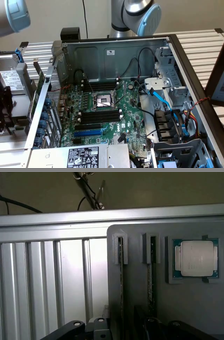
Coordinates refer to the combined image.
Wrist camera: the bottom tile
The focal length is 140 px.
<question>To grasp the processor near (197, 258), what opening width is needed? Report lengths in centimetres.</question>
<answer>5.2 centimetres</answer>
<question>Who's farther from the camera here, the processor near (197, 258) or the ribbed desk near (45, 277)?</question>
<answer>The ribbed desk</answer>
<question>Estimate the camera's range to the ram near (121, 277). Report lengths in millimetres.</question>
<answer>155 millimetres</answer>
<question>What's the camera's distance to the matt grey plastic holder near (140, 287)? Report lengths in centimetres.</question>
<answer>17.5 centimetres</answer>
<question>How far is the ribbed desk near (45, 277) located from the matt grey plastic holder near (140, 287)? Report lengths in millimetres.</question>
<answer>129 millimetres</answer>
